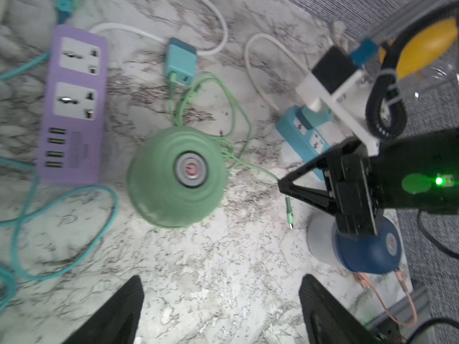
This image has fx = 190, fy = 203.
The nearer to the camera, of the purple power strip and the teal adapter, is the purple power strip.
The camera sees the mint green grinder at a depth of 14.2 centimeters.
A ruler laid along the purple power strip would read about 15.3 centimeters.
